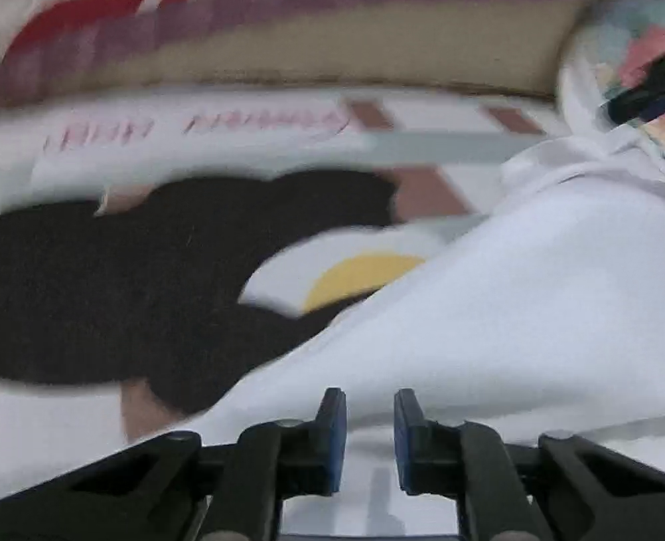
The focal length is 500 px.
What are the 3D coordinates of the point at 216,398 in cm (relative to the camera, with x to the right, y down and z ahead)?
(-5.8, 6.2, 23.4)

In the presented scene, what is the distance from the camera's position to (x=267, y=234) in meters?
0.331

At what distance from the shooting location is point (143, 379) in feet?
0.762

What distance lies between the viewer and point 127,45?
427 mm

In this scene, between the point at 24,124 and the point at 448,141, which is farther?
the point at 448,141

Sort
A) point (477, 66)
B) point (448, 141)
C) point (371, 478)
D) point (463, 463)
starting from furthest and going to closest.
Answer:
point (477, 66) → point (448, 141) → point (371, 478) → point (463, 463)

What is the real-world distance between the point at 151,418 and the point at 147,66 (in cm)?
37.9

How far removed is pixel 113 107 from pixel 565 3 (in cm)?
54.8

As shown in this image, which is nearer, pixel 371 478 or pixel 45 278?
pixel 371 478

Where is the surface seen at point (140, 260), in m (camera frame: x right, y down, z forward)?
(-0.119, -0.007, 0.291)

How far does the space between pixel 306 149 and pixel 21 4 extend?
1.051ft

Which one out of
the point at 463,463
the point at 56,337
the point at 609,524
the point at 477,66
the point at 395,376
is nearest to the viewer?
the point at 609,524

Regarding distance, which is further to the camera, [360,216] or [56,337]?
[360,216]

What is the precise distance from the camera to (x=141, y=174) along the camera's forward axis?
354 mm

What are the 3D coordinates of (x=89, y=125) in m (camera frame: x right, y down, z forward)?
(-0.219, -0.131, 0.393)

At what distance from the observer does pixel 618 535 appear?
2.15 inches

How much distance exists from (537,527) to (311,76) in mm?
541

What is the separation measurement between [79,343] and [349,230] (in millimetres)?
198

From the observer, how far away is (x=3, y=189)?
12.31 inches

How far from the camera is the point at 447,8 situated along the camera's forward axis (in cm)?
50.7

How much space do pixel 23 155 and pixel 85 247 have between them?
0.455ft

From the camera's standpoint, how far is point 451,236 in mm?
374

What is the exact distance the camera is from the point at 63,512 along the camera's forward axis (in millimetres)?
62
